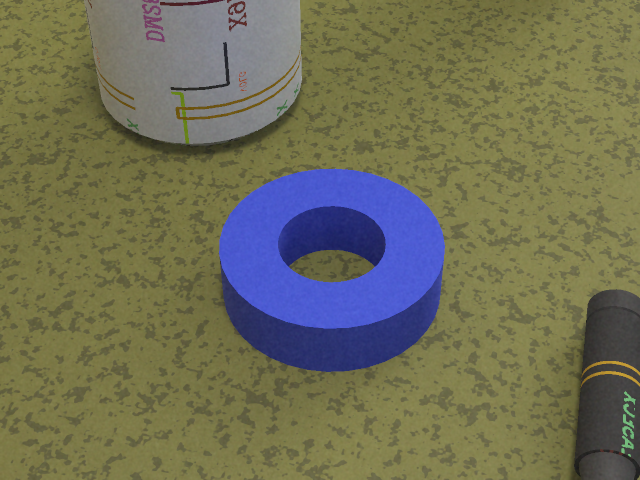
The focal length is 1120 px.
Tell me how far into the scene the spot at (225, 35) sits, measured from the camera. A rough figure will do.
The camera sees the spot at (225, 35) at a depth of 36 cm.
Tell me how far into the scene the spot at (271, 85) sits, measured from the camera. A rough figure will do.
The camera sees the spot at (271, 85) at a depth of 38 cm.
Tell me how far into the scene the spot at (261, 235) sits, measured from the camera. A rough figure will do.
The camera sees the spot at (261, 235) at a depth of 33 cm.
Tell me how far into the scene the spot at (186, 23) sits, measured from the camera. A rough figure will do.
The camera sees the spot at (186, 23) at a depth of 35 cm.
Tell me how far into the scene the spot at (222, 342) sits, measured from the camera. A rough figure will do.
The camera sees the spot at (222, 342) at a depth of 33 cm.
Tell me how far into the scene the spot at (184, 167) sits, measured from the camera. A rough figure will do.
The camera sees the spot at (184, 167) at a depth of 39 cm.
Calculate the distance from the spot at (222, 342) to the spot at (184, 167). A rough figure will do.
A straight line from the spot at (222, 342) to the spot at (184, 167) would be 8 cm long.
Along the viewing direction, how far away is the spot at (432, 71)? A rough figure will do.
Looking through the camera, the spot at (432, 71) is about 42 cm away.
